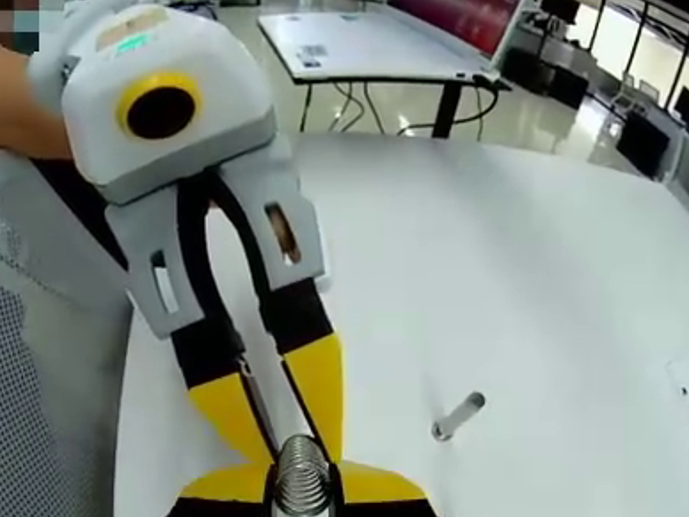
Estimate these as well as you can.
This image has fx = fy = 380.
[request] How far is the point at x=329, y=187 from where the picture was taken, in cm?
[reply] approximately 44.1 centimetres
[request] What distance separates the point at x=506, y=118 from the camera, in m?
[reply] approximately 3.004 metres
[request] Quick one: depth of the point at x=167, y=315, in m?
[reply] approximately 0.128 metres
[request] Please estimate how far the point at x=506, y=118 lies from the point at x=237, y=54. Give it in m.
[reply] approximately 3.481 metres
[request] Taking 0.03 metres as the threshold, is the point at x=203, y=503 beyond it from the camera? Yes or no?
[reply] yes
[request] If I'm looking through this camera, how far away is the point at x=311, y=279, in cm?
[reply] approximately 13.8 centimetres
